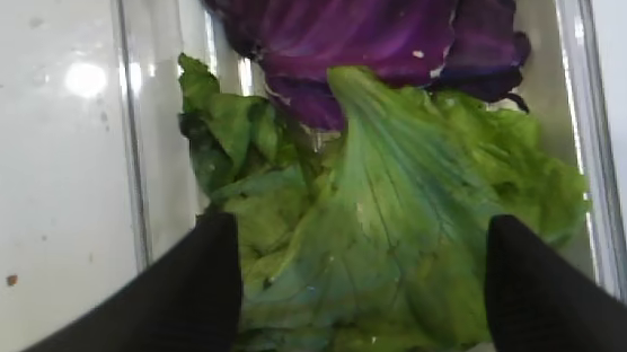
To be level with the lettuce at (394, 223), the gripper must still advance 4.8 cm.
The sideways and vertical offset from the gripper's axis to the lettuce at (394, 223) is 1.0 cm right and 2.4 cm down.
